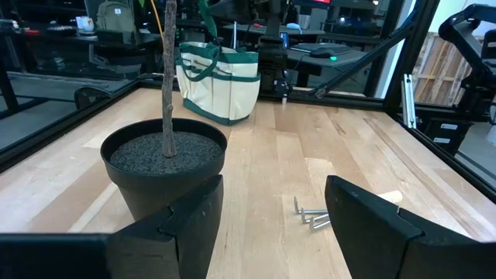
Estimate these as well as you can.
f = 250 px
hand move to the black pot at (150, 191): Left 4 in, down 2 in, forward 4 in
